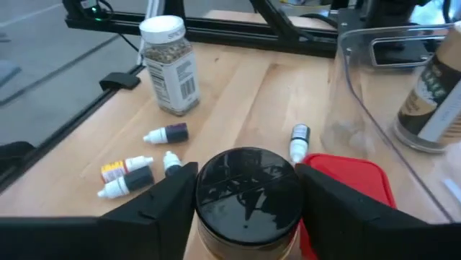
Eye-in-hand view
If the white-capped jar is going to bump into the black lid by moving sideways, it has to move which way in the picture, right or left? Right
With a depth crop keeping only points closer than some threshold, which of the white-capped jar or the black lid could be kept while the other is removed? The black lid
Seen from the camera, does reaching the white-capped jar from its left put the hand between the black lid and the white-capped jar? No
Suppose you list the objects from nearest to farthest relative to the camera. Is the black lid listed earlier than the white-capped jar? Yes
